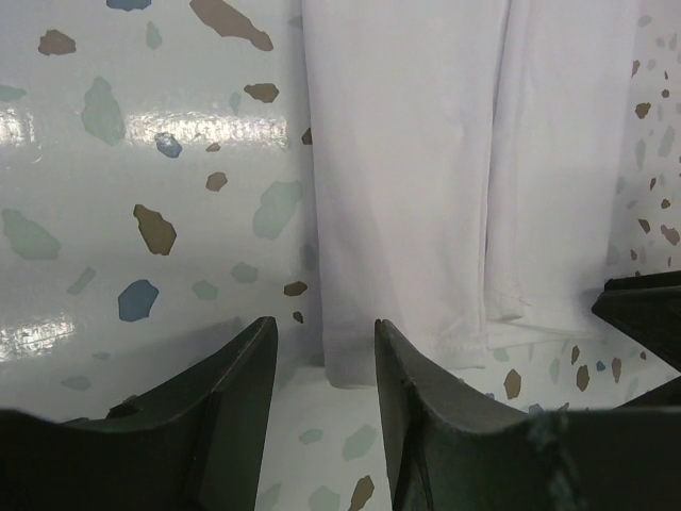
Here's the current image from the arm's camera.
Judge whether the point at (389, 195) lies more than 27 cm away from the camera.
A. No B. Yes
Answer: A
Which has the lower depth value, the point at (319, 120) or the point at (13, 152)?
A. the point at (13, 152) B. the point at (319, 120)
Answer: A
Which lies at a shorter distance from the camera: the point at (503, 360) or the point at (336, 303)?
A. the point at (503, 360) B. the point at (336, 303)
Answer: B
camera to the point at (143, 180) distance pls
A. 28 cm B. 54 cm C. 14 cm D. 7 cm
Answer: C
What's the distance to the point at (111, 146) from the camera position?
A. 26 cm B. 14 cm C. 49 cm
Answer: B
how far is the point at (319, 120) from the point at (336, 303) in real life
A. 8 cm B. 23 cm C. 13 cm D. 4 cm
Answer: A
